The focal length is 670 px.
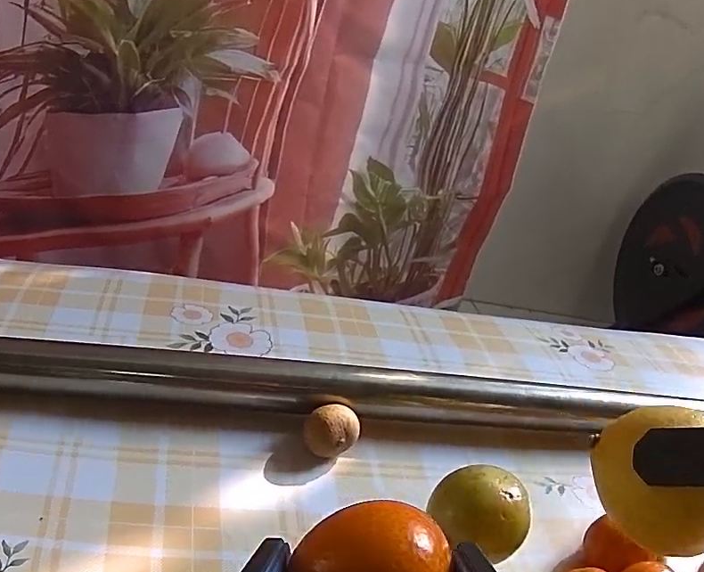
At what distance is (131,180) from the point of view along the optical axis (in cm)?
61.4

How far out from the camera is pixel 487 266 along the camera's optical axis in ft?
5.11

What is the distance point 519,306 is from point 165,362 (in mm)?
1406

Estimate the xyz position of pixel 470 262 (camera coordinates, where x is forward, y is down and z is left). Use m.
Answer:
(1.170, -0.044, -0.207)

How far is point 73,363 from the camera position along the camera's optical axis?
30.8 centimetres

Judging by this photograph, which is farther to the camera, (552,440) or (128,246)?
(128,246)

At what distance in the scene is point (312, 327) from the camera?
436 mm

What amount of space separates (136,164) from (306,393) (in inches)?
14.56

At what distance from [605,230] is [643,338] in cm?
107.4

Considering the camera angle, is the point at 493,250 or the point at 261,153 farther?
the point at 493,250

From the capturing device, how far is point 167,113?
607mm

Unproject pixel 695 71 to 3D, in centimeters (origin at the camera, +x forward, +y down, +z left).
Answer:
(140.0, -54.7, -81.0)

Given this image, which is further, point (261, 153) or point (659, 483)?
point (261, 153)

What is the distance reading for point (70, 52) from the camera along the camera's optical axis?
1.676 ft

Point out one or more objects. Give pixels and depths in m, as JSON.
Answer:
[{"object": "small brown round fruit", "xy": [331, 429], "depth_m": 0.314}, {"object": "green-yellow fruit", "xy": [483, 510], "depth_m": 0.265}, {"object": "metal pipe", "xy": [67, 369], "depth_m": 0.307}]

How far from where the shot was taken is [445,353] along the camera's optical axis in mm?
446

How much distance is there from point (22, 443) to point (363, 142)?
0.63m

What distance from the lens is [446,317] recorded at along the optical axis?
1.648 ft
